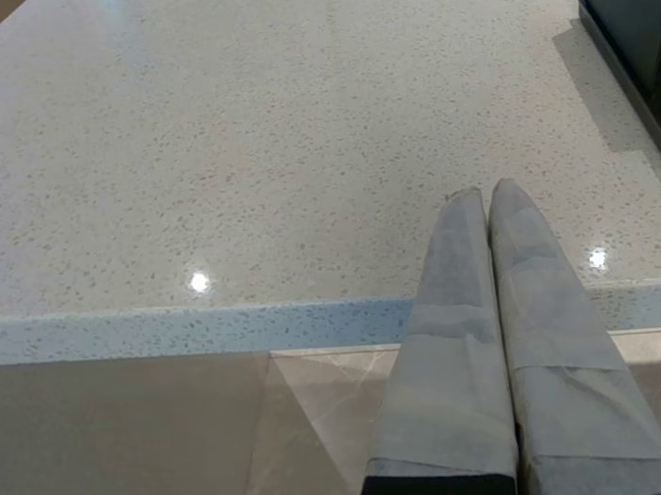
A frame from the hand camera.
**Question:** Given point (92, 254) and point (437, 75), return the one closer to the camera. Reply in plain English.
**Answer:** Of point (92, 254) and point (437, 75), the shallower in depth is point (92, 254).

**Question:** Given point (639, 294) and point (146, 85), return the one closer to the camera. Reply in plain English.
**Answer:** Of point (639, 294) and point (146, 85), the shallower in depth is point (639, 294).

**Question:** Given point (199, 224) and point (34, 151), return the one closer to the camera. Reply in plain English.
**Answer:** Of point (199, 224) and point (34, 151), the shallower in depth is point (199, 224).

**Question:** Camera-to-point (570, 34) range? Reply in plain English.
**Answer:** The z-distance from the camera to point (570, 34) is 48.1 centimeters.

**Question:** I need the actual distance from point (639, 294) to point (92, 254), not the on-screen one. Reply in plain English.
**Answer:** The 3D distance between point (639, 294) and point (92, 254) comes to 30.1 centimeters.

